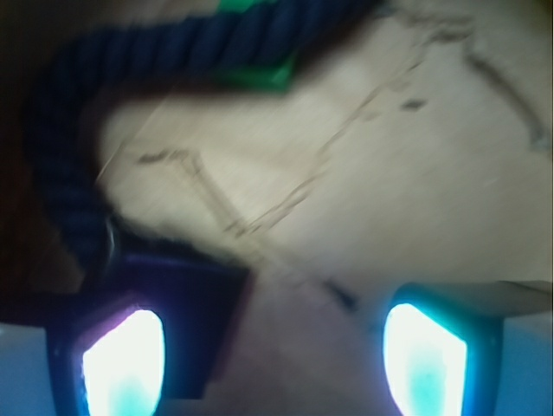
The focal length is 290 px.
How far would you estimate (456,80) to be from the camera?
0.319ft

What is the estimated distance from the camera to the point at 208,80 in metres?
0.10

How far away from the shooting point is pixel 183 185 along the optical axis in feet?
0.34

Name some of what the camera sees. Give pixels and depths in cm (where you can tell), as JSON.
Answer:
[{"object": "rope", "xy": [131, 61]}, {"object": "box", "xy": [186, 291]}, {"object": "green block", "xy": [255, 77], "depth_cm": 10.0}]

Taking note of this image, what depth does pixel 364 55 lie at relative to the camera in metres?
0.10

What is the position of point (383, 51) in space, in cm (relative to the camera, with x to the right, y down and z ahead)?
(4.3, -5.8, 9.9)

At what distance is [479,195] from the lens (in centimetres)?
9.7

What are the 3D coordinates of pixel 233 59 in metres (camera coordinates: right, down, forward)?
(-0.010, -0.052, 0.096)

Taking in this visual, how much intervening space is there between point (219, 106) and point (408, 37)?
0.07 metres

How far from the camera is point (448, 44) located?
9.7 cm

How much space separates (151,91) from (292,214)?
7.0 cm

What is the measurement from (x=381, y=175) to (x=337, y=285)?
0.137 feet

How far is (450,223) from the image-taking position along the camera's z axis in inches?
3.84

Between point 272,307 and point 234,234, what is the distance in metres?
0.03

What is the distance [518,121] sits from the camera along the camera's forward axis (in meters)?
0.10
